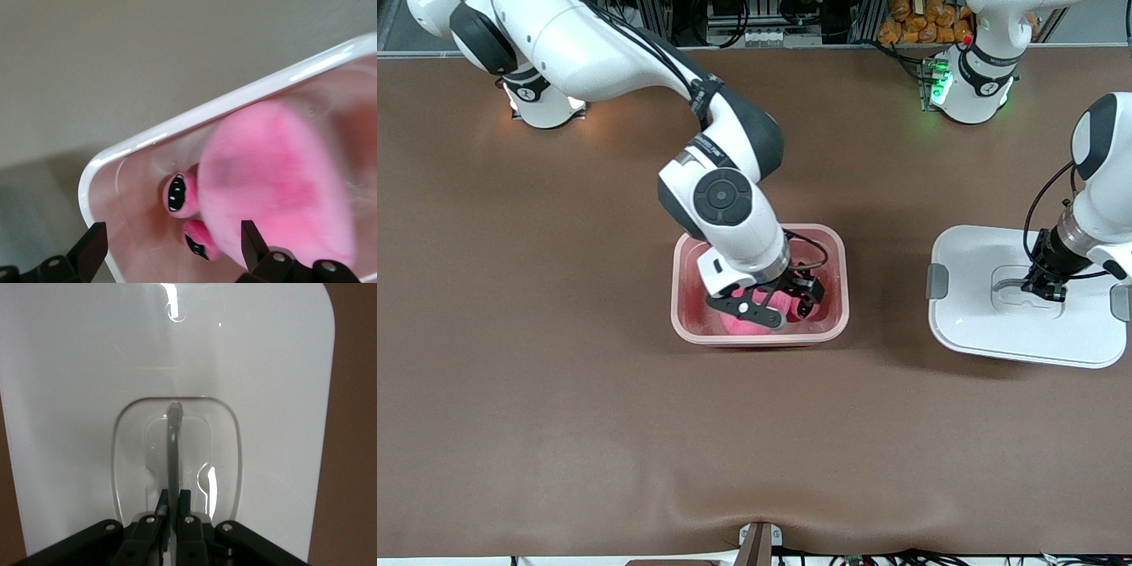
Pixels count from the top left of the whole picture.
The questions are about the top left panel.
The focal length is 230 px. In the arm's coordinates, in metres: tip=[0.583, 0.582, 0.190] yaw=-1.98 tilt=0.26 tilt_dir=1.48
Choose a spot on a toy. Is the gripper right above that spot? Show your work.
Toy: at (277, 188)
Going straight down, the gripper lands at: (194, 189)
Error right in the image ≈ 0.076 m
Error up in the image ≈ 0.011 m
Image right, in the arm's axes = (cos(yaw), sin(yaw)) = (cos(-1.98), sin(-1.98)) = (-0.398, -0.917)
Image up, in the arm's axes = (-sin(yaw), cos(yaw)) = (0.917, -0.398)
Move = error right * image right + error up * image up = 0.076 * (-0.398, -0.917) + 0.011 * (0.917, -0.398) = (-0.020, -0.074) m
Goal = tip + move = (0.583, 0.582) + (-0.020, -0.074) = (0.563, 0.508) m
Length of the move = sqrt((-0.020)^2 + (-0.074)^2) = 0.077 m
Lined up (within 0.02 m)? 0.077 >= 0.02, so no
